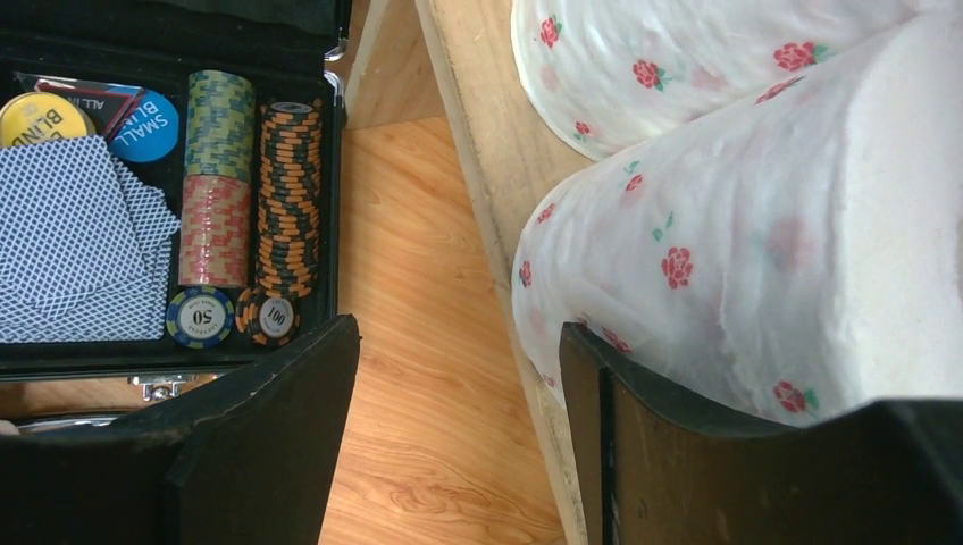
Tell me the name of whichever is closer to the gripper's fingertips, the white dotted paper towel roll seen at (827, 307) or the black case seen at (132, 42). Return JSON.
Answer:
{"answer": "white dotted paper towel roll"}
To bring the white dotted paper towel roll to the blue chip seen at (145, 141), should the robot move it toward the left or the right side of the image? Return JSON.
Answer:
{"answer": "left"}
To get the black case seen at (132, 42) onto the blue chip, is the required image direction down or up? Return JSON.
Answer:
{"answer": "down"}
If a person carried the white dotted paper towel roll to the blue chip, would they be moving it farther from the camera or closer to the camera? Return JSON.
Answer:
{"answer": "farther"}
